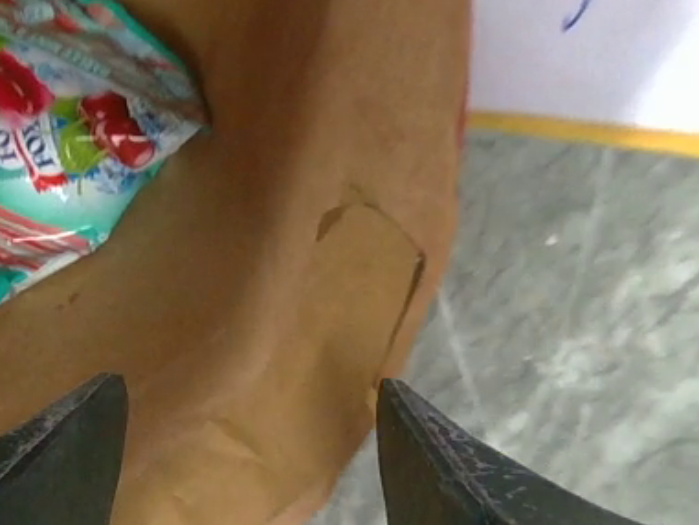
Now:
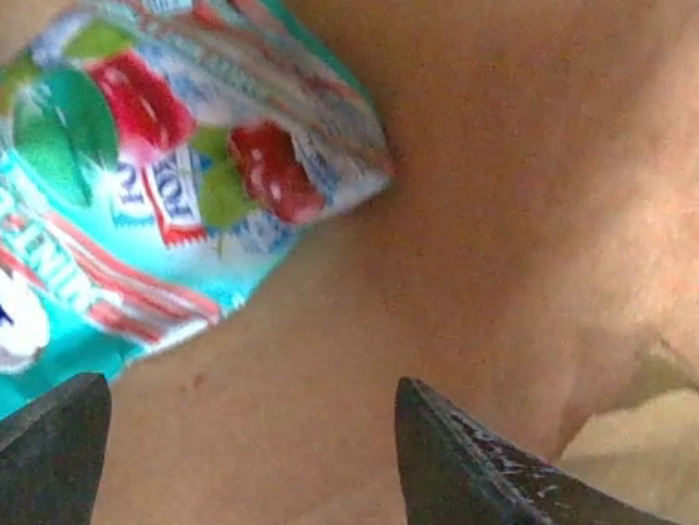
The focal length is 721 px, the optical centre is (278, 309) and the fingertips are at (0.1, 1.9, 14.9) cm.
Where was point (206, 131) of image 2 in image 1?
[62, 101]
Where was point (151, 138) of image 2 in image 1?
[20, 109]
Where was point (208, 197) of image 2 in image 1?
[66, 150]
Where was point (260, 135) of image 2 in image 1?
[103, 101]
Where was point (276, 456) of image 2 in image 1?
[130, 343]
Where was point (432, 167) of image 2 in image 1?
[229, 112]
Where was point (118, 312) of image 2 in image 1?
[6, 251]
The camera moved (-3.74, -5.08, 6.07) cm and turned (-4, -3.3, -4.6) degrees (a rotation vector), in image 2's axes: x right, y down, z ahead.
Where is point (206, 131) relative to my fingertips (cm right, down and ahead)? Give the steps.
In image 1: (62, 101)
Lens distortion: small
Corrected for the turn = (62, 101) rotated by (4, 3.3, 4.6) degrees = (121, 34)
Parallax in y = 34 - 131 = -97 px
Pixels from centre = 34 - 309 = -275 px
Depth = (focal length × move down - pixels from centre × move ahead) / parallax = (721 × (-5.08) - (-275) × 6.07) / (-97) = (-3662.68 - (-1669.25)) / (-97) = -1993.43 / (-97) = 20.6 cm
Right of the camera = (x - centre x) × depth / focal length = (206 - 278) × 20.6 / 721 = -2.1 cm
Down from the camera = (y - centre y) × depth / focal length = (131 - 309) × 20.6 / 721 = -5.1 cm
From the fingertips = (right, down, depth) - fingertips = (-2.1, -5.1, 20.6) - (0.1, 1.9, 14.9) = (-2.2, -7.0, 5.7) cm
Would closing now pinch that exact spot? no
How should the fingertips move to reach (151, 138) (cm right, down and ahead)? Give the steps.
In image 1: (20, 109)
Lens distortion: small
Corrected for the turn = (20, 109) rotated by (4, 3.3, 4.6) degrees = (79, 39)
Parallax in y = 39 - 138 = -99 px
Pixels from centre = 39 - 309 = -270 px
Depth = (focal length × move down - pixels from centre × move ahead) / parallax = (721 × (-5.08) - (-270) × 6.07) / (-99) = (-3662.68 - (-1638.9)) / (-99) = -2023.78 / (-99) = 20.4 cm
Right of the camera = (x - centre x) × depth / focal length = (151 - 278) × 20.4 / 721 = -3.6 cm
Down from the camera = (y - centre y) × depth / focal length = (138 - 309) × 20.4 / 721 = -4.8 cm
From the fingertips = (right, down, depth) - fingertips = (-3.6, -4.8, 20.4) - (0.1, 1.9, 14.9) = (-3.7, -6.7, 5.5) cm
Would closing now pinch that exact spot? no
